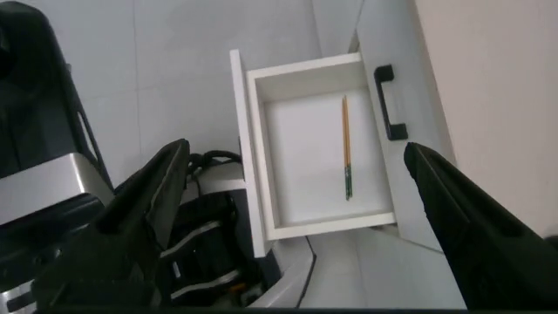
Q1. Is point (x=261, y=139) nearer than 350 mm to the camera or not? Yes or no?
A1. No.

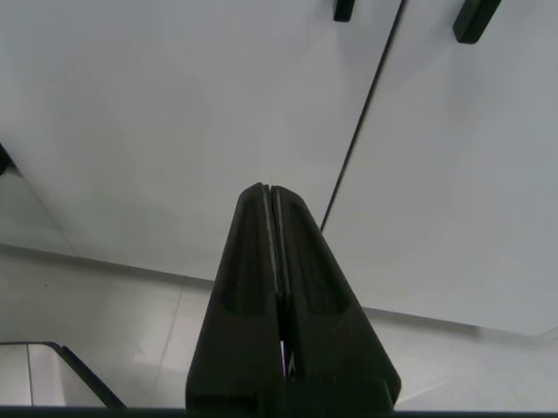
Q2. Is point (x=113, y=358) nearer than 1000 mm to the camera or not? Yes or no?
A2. Yes.

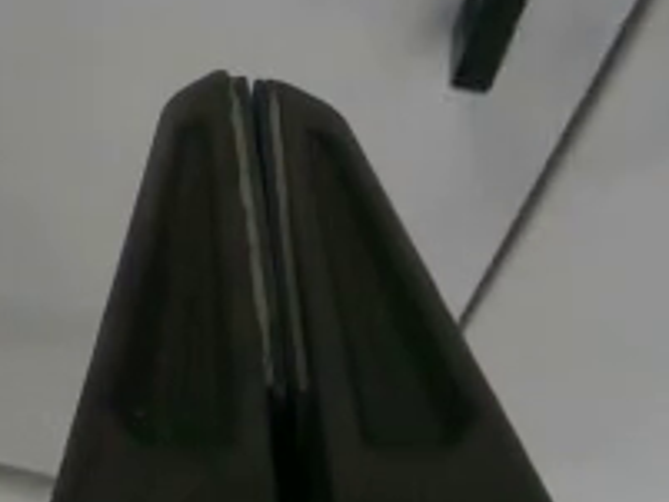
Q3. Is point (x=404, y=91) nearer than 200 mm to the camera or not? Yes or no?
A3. No.

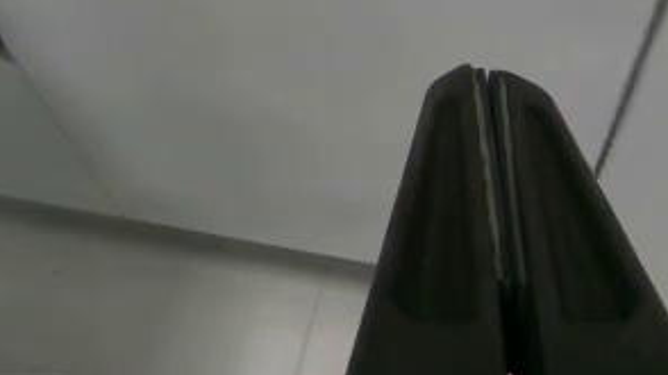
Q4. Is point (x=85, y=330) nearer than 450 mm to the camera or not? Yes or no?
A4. No.

